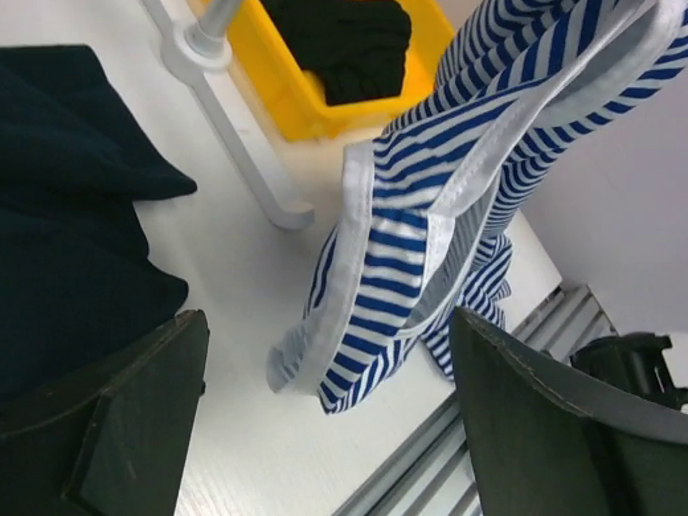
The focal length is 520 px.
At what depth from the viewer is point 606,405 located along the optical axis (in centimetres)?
8.1

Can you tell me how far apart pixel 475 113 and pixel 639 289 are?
2.213ft

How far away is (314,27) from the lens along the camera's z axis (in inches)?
22.77

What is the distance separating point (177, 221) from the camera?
0.384 metres

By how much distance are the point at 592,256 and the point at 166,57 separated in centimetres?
63.0

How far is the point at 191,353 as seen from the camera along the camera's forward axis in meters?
0.133

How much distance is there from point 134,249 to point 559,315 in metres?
0.560

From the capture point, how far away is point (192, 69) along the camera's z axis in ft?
1.443

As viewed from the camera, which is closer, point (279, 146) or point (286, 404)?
point (286, 404)

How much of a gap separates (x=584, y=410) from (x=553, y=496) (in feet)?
0.050

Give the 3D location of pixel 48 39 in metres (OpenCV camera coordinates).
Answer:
(-0.225, -0.166, 0.379)

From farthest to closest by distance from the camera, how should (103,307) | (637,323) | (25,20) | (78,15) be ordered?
(637,323) > (78,15) > (25,20) > (103,307)

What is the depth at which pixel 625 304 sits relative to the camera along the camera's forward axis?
0.758 meters

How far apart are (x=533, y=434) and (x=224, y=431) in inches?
11.25

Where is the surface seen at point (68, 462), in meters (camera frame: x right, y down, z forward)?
(-0.039, 0.029, 0.071)

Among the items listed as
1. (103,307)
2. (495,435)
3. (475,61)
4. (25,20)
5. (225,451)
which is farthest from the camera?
(25,20)

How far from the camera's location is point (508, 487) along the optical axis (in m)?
0.103

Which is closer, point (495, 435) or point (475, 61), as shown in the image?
point (495, 435)

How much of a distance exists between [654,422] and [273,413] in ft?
1.057

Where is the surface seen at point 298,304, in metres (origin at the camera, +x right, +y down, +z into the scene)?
(-0.038, 0.039, 0.425)

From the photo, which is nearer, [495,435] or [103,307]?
[495,435]

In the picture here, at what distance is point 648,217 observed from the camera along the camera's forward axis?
701 mm

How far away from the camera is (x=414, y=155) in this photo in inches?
7.21
